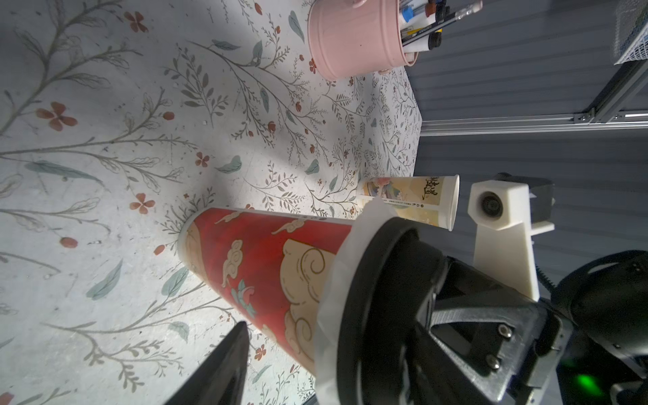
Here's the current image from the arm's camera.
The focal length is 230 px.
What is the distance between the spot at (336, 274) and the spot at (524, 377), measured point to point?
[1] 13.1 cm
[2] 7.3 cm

[1]

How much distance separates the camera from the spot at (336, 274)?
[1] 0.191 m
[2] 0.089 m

[2]

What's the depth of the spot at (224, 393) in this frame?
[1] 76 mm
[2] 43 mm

[1]

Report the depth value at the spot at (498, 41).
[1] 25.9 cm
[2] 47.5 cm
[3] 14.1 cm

[2]

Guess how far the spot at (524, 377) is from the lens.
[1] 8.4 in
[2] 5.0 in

[2]

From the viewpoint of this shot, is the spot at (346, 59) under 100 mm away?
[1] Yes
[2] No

[2]

